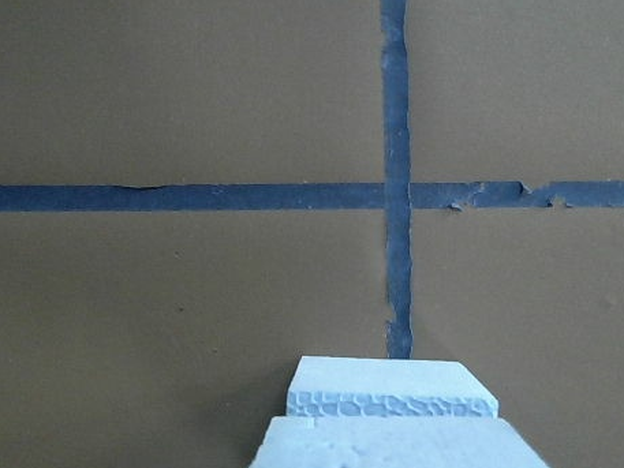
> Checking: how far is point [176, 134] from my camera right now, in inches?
9.5
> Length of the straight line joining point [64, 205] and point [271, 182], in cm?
7.7
